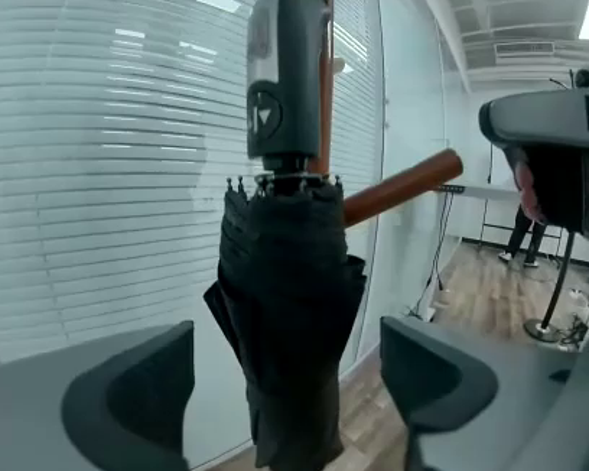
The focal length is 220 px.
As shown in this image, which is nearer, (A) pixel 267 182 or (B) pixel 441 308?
(A) pixel 267 182

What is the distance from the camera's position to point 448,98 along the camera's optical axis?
1.355m

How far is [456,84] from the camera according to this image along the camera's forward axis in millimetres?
1606

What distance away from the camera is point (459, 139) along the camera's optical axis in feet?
5.871

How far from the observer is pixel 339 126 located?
55.9 centimetres

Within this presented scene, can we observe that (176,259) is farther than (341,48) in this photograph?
No

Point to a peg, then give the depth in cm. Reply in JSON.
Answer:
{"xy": [403, 189], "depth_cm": 11.2}

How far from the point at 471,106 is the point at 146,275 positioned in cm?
402.0

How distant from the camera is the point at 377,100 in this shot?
661 mm

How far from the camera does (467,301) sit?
1.501 meters

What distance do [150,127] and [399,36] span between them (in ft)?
3.666

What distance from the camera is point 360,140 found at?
0.636 m

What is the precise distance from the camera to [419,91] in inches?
35.99

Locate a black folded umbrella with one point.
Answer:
[283, 335]

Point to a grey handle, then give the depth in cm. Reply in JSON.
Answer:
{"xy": [286, 70], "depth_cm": 7.4}

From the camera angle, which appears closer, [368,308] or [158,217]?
[158,217]

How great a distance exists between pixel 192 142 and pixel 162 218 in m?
0.139

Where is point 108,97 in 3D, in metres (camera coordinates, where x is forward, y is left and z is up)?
(0.217, 0.268, 0.193)

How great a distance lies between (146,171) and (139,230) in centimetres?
9.6

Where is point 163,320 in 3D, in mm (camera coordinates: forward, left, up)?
(374, 250, -168)
